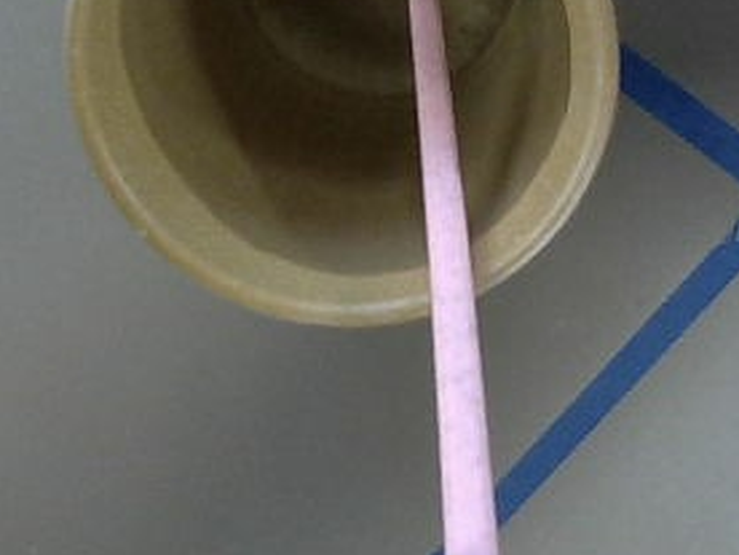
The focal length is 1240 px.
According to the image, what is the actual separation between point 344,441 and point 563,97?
0.612 ft

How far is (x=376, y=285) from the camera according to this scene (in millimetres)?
203

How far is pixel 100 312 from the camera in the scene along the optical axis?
34.6 cm

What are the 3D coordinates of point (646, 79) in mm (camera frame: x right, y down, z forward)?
(70, -50, 309)

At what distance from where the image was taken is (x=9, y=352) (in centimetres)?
35.2

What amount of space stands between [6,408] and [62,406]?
0.054 feet

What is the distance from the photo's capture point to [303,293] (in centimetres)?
20.2

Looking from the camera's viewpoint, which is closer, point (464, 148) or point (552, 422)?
point (464, 148)

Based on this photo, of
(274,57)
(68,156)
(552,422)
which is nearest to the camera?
(274,57)

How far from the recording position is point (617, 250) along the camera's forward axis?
1.076 ft

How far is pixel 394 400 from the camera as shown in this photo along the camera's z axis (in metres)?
0.35

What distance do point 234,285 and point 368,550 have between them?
0.19 meters

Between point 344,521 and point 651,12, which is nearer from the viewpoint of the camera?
point 651,12

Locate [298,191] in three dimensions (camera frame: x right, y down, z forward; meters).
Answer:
(-0.014, -0.017, 0.240)

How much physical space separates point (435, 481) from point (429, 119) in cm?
16.9

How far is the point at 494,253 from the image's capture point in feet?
0.64

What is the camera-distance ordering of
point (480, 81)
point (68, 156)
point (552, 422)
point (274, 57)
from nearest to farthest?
1. point (480, 81)
2. point (274, 57)
3. point (68, 156)
4. point (552, 422)

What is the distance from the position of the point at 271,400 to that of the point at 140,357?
0.04 m

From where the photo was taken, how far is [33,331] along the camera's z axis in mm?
349

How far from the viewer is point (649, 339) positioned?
1.106ft

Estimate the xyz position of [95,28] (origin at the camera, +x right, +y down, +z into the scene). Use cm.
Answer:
(-4.1, -3.7, 18.5)

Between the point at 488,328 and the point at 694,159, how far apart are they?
72 millimetres

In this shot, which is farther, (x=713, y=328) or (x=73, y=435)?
(x=73, y=435)
